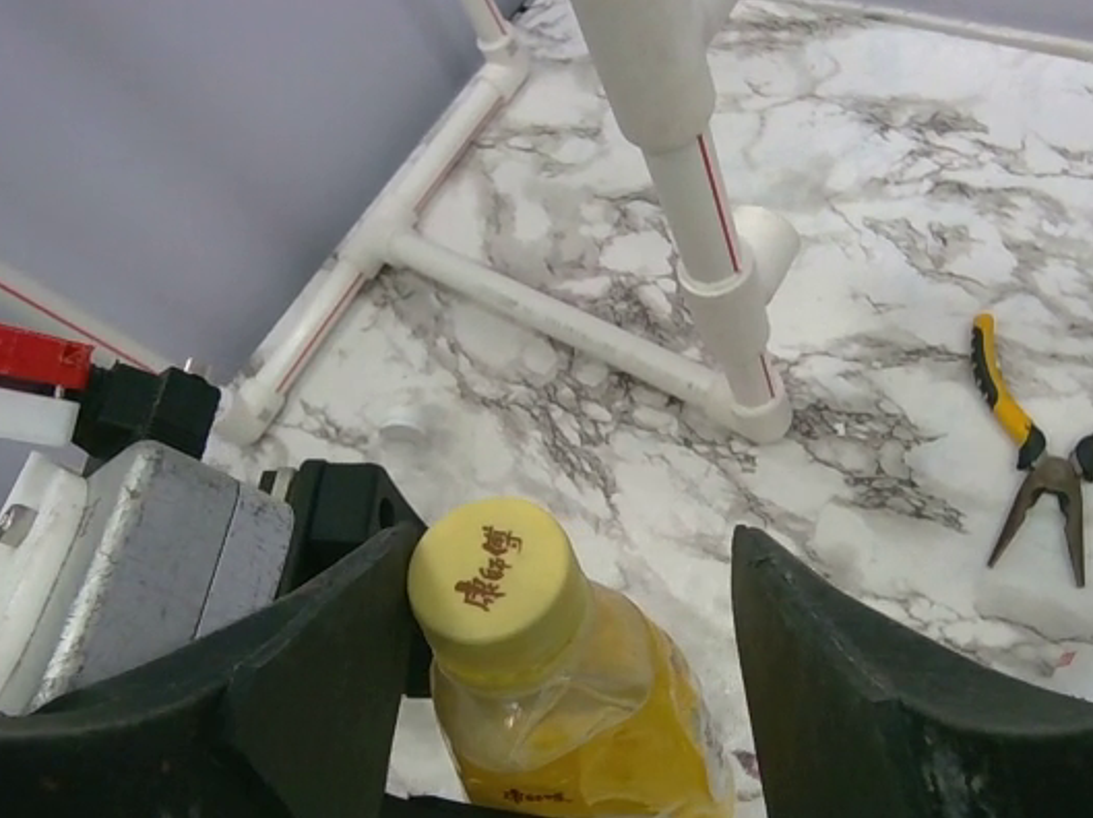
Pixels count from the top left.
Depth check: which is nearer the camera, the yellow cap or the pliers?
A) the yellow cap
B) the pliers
A) the yellow cap

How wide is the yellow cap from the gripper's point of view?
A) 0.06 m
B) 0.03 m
B) 0.03 m

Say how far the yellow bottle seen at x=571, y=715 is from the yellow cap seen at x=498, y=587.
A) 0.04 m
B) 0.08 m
A) 0.04 m

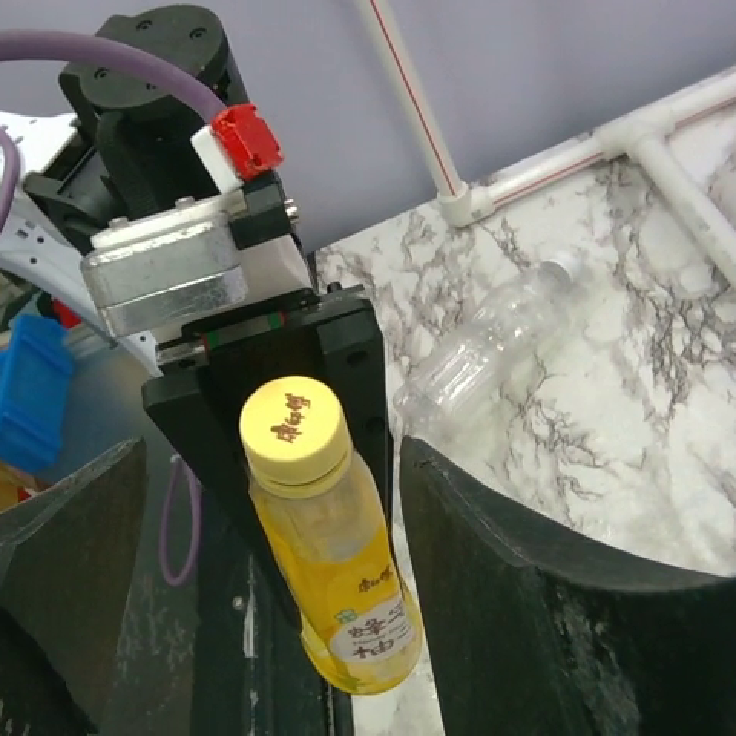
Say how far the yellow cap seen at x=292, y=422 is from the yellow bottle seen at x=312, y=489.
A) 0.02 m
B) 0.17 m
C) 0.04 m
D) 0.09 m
A) 0.02 m

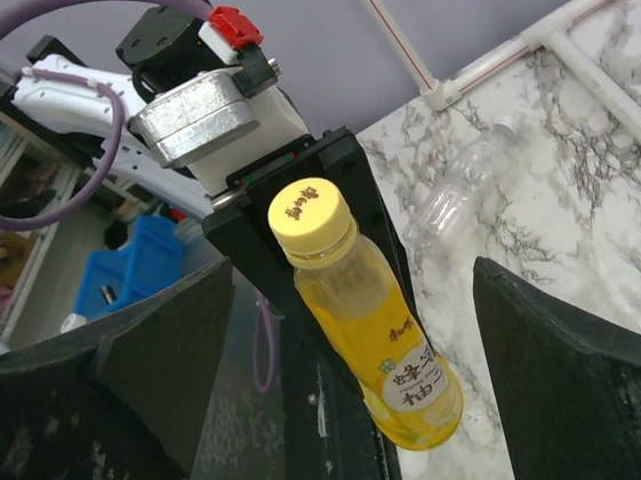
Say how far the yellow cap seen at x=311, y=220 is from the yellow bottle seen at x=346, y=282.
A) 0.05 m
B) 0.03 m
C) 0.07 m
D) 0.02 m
B) 0.03 m

